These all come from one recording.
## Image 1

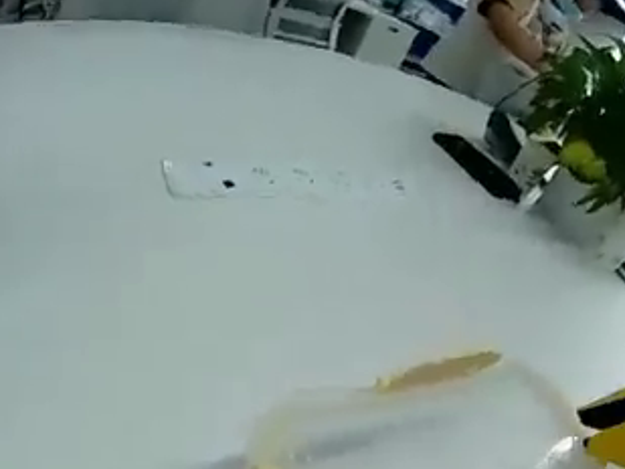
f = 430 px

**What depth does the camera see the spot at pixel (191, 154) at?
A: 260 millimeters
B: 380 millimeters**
B

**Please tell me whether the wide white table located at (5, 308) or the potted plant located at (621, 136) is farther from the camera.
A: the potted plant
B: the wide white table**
A

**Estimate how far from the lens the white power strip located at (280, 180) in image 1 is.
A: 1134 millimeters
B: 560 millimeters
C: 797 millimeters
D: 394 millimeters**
D

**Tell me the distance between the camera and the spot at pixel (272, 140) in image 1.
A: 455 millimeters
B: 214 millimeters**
A

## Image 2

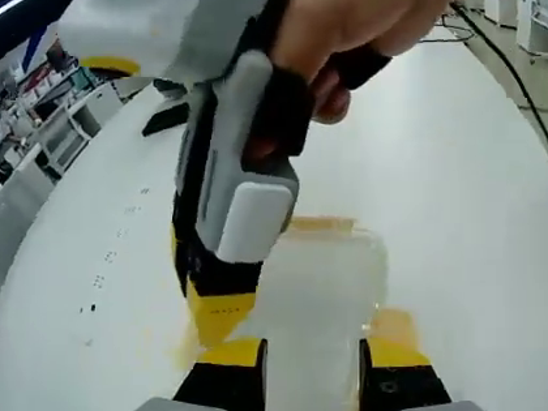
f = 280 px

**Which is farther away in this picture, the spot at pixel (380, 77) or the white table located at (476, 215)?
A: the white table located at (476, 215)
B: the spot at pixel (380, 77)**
B

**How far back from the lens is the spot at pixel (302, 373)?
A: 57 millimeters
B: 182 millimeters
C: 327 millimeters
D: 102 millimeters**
B

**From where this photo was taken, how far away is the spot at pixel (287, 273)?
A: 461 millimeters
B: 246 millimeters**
B

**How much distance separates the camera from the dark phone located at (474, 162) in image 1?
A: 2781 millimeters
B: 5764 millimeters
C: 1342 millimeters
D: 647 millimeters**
D

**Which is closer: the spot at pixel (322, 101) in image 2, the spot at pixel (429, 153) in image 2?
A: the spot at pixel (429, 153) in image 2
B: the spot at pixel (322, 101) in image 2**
B

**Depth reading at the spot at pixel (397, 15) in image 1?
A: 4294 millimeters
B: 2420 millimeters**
A

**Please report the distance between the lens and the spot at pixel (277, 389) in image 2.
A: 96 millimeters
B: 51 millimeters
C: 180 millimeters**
C

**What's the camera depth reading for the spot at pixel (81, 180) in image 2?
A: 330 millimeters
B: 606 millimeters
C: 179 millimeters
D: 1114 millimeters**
B

